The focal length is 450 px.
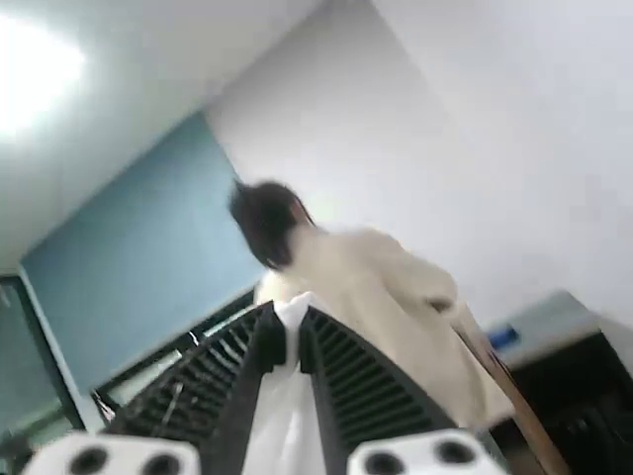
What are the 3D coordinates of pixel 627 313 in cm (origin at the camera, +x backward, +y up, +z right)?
(-118.5, -21.3, 83.6)

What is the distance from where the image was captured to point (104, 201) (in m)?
1.959

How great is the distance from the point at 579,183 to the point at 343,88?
28.30 inches

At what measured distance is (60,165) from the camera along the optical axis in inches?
64.48

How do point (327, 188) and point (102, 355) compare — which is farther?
point (102, 355)

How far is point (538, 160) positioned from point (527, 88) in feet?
0.622

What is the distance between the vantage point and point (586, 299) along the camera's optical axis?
1.220 metres

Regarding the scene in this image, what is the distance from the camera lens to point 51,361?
221.9cm

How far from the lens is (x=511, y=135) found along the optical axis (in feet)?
3.980

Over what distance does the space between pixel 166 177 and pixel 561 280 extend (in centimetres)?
142.7

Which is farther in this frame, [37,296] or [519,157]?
[37,296]

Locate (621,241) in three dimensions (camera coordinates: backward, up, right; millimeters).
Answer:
(-1146, -24, 792)

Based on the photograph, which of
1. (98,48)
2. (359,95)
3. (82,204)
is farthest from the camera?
(82,204)

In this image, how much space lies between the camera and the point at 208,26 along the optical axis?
1.273m

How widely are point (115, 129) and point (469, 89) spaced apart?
116.0 cm

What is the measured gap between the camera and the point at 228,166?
1671mm

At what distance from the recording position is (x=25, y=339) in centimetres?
221.2

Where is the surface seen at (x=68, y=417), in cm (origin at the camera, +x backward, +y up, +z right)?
(-217.0, -88.9, -116.4)

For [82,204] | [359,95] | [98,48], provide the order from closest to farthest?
1. [98,48]
2. [359,95]
3. [82,204]

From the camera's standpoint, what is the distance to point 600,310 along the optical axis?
3.977 ft

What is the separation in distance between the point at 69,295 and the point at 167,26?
4.807 ft

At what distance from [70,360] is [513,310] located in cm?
200.0

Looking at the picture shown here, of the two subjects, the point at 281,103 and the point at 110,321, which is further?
the point at 110,321
